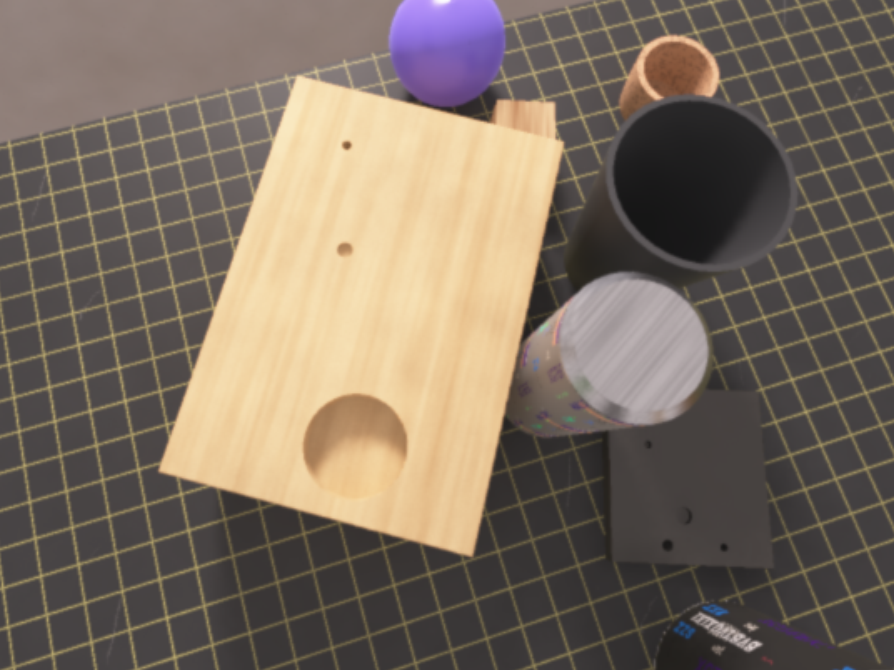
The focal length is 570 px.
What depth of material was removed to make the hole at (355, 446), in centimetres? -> 1.3 centimetres
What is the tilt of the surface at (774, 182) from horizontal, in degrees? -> 83 degrees
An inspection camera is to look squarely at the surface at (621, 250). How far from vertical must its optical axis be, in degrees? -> 83 degrees
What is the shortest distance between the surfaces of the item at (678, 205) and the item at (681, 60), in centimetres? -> 5.3 centimetres
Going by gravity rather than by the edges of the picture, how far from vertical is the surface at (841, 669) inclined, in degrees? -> 0 degrees
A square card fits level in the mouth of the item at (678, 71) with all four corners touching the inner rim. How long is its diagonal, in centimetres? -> 4.0 centimetres
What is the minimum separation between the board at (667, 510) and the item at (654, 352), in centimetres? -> 0.7 centimetres
